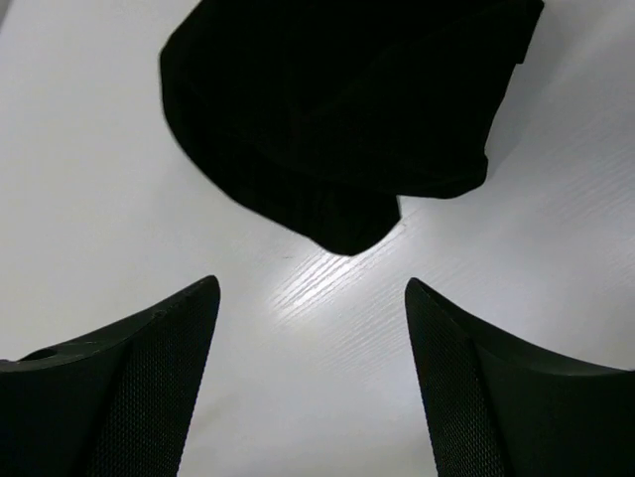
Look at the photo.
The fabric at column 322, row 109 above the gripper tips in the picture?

yes

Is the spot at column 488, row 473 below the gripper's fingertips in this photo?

yes

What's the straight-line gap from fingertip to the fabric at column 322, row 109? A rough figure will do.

0.20 meters

